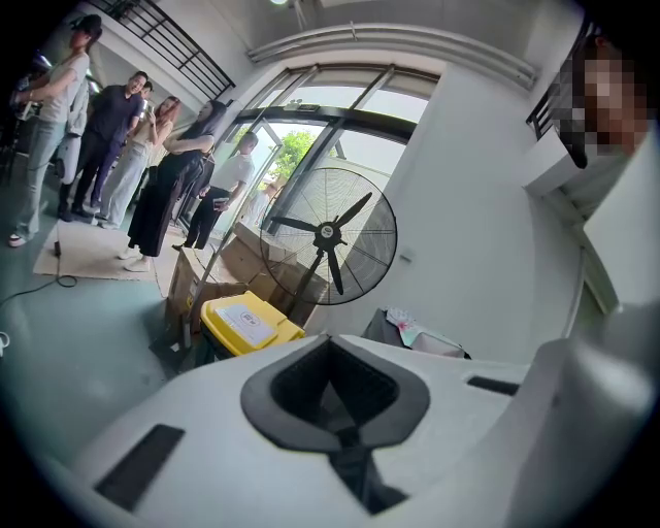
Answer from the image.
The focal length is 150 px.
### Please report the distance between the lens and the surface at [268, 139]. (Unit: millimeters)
I'd estimate 2610 mm.

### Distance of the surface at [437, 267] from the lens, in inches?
Maybe 37.7 in.

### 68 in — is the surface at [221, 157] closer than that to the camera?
no

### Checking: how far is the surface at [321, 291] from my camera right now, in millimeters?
904 mm or so.

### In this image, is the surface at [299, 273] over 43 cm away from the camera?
yes

